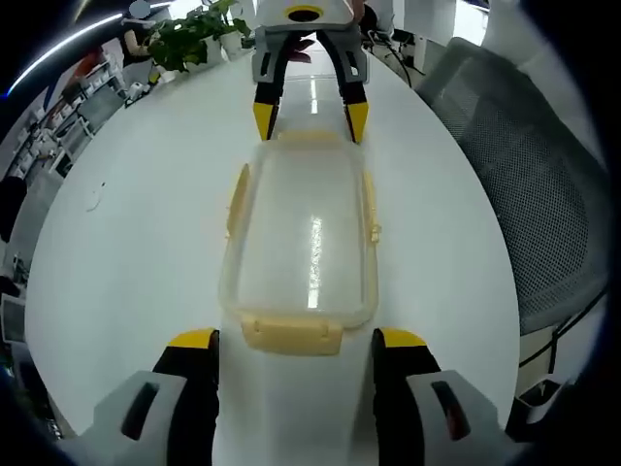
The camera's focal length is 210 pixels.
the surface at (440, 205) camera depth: 6.4 in
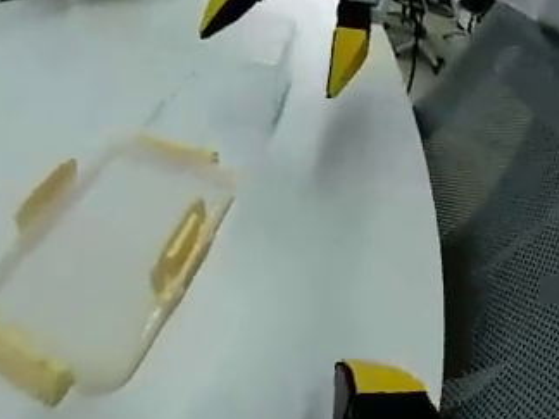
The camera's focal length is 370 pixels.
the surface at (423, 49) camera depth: 105.5 in
